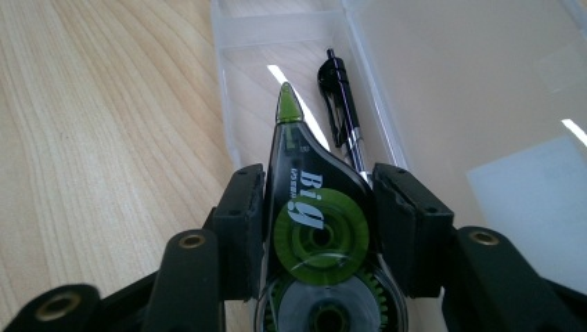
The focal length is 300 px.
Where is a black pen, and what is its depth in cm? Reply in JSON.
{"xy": [332, 79], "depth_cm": 15.8}
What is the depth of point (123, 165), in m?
0.142
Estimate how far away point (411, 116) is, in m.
0.165
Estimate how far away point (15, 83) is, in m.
0.153
